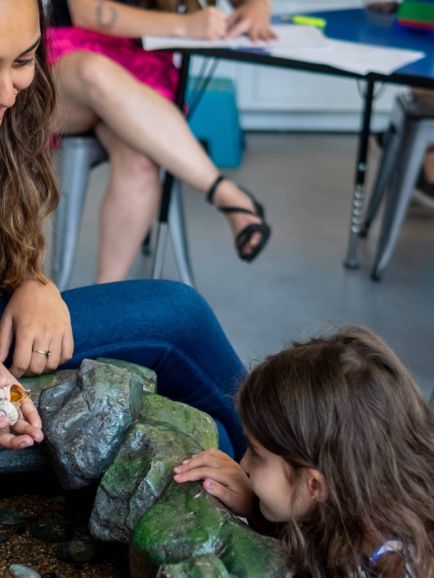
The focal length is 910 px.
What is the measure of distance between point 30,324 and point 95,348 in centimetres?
13

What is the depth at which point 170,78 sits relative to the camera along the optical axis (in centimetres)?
245

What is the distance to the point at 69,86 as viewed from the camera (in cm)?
223

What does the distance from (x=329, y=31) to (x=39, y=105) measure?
1.40 m

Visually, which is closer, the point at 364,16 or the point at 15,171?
the point at 15,171

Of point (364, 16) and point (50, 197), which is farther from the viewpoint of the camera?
point (364, 16)

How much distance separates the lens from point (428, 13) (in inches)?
99.4

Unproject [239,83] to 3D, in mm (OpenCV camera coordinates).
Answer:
(104, -957, 4338)

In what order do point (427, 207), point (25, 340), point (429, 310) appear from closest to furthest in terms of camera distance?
1. point (25, 340)
2. point (429, 310)
3. point (427, 207)

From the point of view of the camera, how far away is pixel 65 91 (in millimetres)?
2256

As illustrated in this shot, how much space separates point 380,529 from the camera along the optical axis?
896 millimetres

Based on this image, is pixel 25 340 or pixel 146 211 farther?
pixel 146 211

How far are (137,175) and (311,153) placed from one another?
202cm

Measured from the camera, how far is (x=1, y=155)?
120 cm

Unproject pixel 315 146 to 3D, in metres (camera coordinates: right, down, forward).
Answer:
(0.46, -0.67, 4.35)

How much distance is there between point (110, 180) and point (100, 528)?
57.0 inches

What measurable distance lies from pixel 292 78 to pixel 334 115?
32cm

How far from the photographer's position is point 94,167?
2.39m

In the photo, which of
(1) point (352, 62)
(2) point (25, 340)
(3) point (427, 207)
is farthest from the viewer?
(3) point (427, 207)

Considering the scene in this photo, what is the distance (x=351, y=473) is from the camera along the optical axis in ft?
2.91

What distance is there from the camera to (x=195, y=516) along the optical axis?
934mm

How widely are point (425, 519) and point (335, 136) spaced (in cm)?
378

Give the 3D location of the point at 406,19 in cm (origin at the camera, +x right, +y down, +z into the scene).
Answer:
(52, -73, 258)
